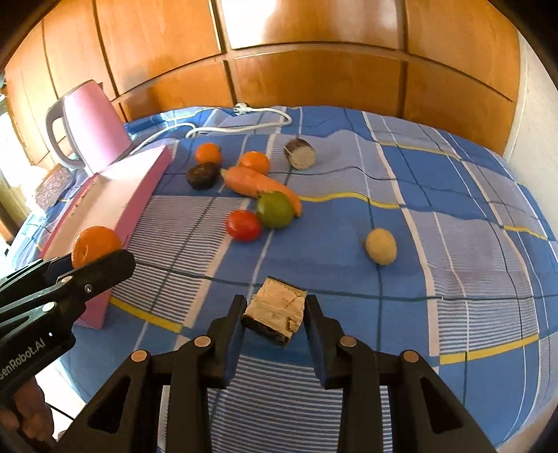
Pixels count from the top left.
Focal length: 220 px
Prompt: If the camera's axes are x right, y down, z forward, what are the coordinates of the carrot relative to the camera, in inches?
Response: (-1.3, -2.6, 8.4)

